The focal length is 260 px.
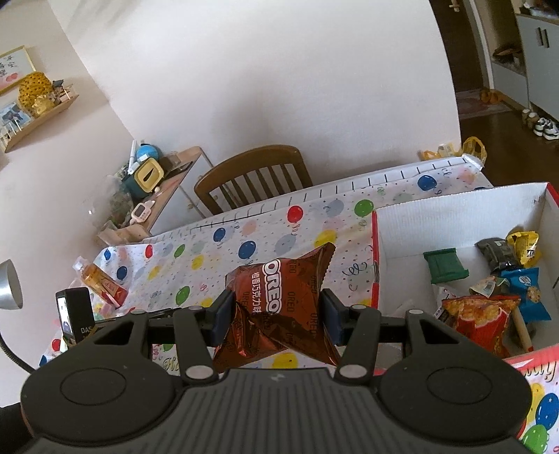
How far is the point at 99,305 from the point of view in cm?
67.1

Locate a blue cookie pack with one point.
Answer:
(531,297)

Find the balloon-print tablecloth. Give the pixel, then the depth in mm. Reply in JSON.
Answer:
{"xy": [245, 241], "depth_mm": 591}

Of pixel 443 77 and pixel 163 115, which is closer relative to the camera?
pixel 443 77

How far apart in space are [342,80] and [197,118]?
27.86 inches

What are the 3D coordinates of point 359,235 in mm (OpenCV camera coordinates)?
(147, 4, 449)

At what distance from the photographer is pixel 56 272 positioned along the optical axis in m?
0.755

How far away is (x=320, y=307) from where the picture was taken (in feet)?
0.380

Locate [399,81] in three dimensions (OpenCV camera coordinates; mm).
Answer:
(528, -651, 897)

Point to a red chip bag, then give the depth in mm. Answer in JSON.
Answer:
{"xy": [479, 318], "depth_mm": 195}

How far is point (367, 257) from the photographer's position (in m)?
0.410

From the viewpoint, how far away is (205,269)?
58.7cm

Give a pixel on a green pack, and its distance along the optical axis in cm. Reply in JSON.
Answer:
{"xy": [445, 267], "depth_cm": 29.7}

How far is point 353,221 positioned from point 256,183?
598mm

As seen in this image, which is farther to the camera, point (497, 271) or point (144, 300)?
point (144, 300)

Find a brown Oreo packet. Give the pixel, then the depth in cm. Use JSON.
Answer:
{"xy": [280, 300], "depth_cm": 11.9}

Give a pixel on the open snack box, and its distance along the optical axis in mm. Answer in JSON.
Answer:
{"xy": [454, 210], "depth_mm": 289}

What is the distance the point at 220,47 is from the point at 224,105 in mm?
289

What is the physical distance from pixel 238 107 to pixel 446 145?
1032 mm

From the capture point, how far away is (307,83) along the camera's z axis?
98.6cm

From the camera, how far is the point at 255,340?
0.397ft

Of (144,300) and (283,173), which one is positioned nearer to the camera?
(144,300)

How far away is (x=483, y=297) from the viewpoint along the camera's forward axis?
217mm
